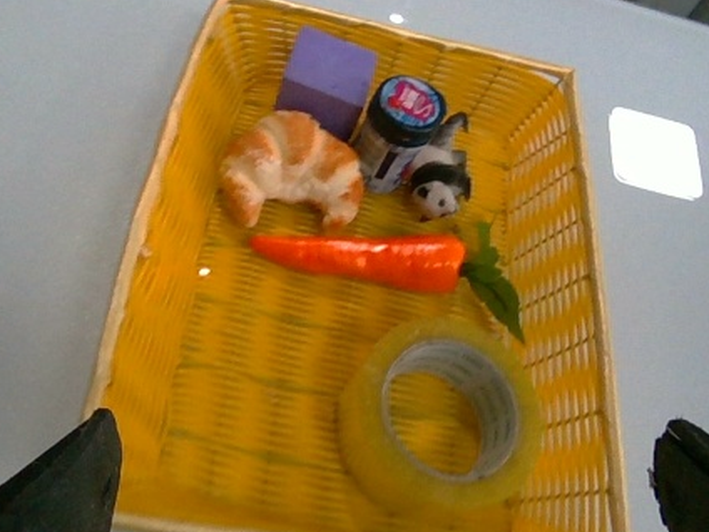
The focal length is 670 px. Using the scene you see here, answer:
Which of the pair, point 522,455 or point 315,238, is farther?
point 315,238

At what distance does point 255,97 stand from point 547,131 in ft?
0.717

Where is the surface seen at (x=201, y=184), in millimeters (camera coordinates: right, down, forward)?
(-100, -52, 432)

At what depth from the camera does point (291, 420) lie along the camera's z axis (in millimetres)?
387

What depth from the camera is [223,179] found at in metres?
0.425

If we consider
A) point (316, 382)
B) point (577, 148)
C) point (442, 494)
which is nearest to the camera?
point (442, 494)

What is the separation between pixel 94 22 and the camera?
0.526 metres

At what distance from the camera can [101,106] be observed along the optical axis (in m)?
0.483

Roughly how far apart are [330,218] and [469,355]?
129mm

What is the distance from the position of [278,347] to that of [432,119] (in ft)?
0.567

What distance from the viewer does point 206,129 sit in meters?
0.442

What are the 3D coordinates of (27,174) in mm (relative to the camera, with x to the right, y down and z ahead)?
(-220, -61, 440)

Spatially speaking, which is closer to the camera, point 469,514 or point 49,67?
point 469,514

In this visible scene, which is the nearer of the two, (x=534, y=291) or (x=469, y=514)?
(x=469, y=514)

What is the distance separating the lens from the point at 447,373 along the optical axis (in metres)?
0.414

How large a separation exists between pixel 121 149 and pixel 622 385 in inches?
15.22

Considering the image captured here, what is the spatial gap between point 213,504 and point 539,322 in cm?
23.8

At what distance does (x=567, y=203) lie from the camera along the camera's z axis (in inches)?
18.29

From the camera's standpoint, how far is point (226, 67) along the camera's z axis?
0.472 meters

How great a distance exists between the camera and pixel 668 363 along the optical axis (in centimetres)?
48.4

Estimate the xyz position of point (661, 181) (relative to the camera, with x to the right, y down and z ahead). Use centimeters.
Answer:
(26.2, -7.2, 58.6)

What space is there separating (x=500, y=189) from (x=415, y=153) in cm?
9.9

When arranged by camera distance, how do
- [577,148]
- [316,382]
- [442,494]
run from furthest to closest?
1. [577,148]
2. [316,382]
3. [442,494]
